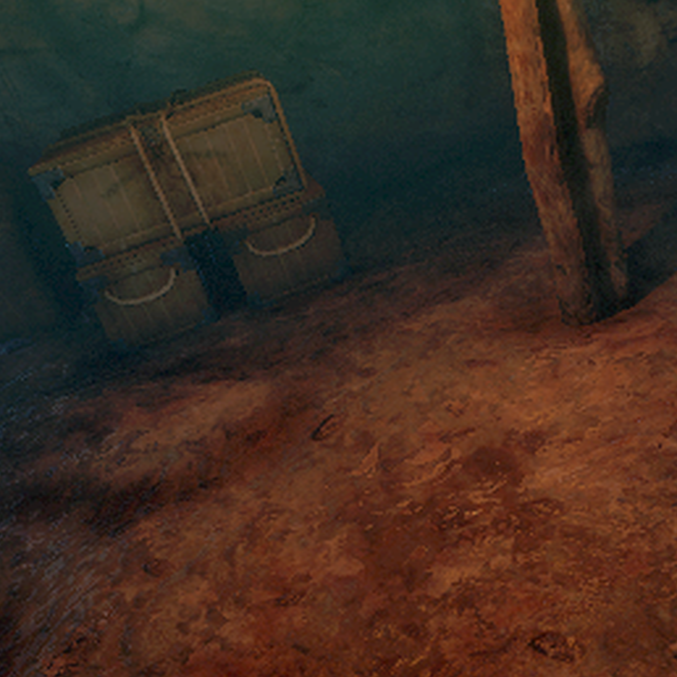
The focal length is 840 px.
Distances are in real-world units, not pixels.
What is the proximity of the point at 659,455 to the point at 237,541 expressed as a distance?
2.18 meters

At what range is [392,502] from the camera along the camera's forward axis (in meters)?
4.28

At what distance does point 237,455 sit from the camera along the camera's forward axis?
5.40 metres

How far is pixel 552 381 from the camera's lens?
4.80m

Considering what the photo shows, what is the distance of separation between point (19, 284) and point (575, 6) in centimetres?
683

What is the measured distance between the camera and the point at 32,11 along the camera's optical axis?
35.1ft

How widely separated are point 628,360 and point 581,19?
187 centimetres

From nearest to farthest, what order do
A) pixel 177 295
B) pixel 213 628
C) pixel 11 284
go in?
pixel 213 628 → pixel 177 295 → pixel 11 284

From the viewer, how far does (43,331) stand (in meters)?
9.42

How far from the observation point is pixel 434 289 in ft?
22.7

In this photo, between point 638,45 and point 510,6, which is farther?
point 638,45

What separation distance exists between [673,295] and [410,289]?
2.30 metres

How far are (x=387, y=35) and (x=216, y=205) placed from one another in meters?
4.13

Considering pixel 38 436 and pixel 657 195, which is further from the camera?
pixel 657 195

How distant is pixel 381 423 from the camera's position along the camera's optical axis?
5.04 m

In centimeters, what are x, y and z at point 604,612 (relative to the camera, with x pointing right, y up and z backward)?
(104, -107, -307)

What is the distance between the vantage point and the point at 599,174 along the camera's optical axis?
16.9ft

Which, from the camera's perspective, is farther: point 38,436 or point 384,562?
point 38,436

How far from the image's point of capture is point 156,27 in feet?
35.5

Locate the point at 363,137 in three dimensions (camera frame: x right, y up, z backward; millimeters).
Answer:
(360, 2327, -10788)

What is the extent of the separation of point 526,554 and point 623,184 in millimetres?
4918

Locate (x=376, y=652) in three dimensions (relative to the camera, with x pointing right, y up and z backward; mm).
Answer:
(159, -1296, -3285)

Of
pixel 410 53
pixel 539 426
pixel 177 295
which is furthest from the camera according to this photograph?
pixel 410 53
